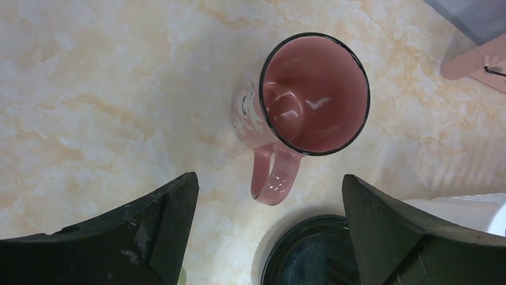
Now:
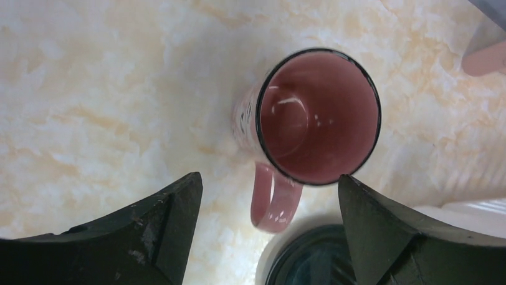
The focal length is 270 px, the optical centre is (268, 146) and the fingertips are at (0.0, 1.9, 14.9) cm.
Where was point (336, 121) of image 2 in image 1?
[328, 106]
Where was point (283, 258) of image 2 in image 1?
[278, 248]
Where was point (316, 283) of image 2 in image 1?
[312, 275]
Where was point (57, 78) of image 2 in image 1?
[69, 67]
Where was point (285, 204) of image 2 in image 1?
[284, 176]
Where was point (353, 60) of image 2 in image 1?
[342, 44]
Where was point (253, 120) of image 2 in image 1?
[256, 96]
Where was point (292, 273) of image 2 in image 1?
[288, 264]
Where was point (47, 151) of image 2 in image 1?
[54, 135]
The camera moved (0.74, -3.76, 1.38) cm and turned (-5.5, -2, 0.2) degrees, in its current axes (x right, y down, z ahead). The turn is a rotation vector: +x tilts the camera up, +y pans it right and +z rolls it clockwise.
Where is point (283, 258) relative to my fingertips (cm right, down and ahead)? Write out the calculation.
In image 1: (278, 248)
Lens distortion: small
Without the rotation = (278, 248) rotated by (5.5, 2, -0.2) degrees = (287, 219)
Shift in y = 219 - 258 = -39 px
Pixels from centre = 219 - 146 = 73 px
Depth = (focal length * move down - pixels from centre * move ahead) / shift = (270 * (-3.76) - 73 * 1.38) / (-39) = (-1015.2 - 100.74) / (-39) = -1115.94 / (-39) = 28.6 cm
Right of the camera = (x - centre x) * depth / focal length = (283 - 268) * 28.6 / 270 = 1.6 cm
Down from the camera = (y - centre y) * depth / focal length = (258 - 146) * 28.6 / 270 = 11.9 cm
Offset = (right, down, depth) - fingertips = (1.6, 11.9, 28.6) - (0.0, 1.9, 14.9) = (1.6, 10.0, 13.7) cm
Between the fingers? no
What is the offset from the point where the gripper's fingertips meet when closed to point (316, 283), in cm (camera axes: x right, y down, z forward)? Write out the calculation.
In image 1: (312, 275)
Lens distortion: small
Without the rotation = (312, 275) rotated by (5.5, 2, -0.2) degrees = (320, 245)
Shift in y = 245 - 283 = -38 px
Pixels from centre = 245 - 146 = 99 px
Depth = (focal length * move down - pixels from centre * move ahead) / shift = (270 * (-3.76) - 99 * 1.38) / (-38) = (-1015.2 - 136.62) / (-38) = -1151.82 / (-38) = 30.3 cm
Right of the camera = (x - centre x) * depth / focal length = (316 - 268) * 30.3 / 270 = 5.4 cm
Down from the camera = (y - centre y) * depth / focal length = (283 - 146) * 30.3 / 270 = 15.4 cm
Offset = (right, down, depth) - fingertips = (5.4, 15.4, 30.3) - (0.0, 1.9, 14.9) = (5.4, 13.5, 15.4) cm
Between the fingers? no
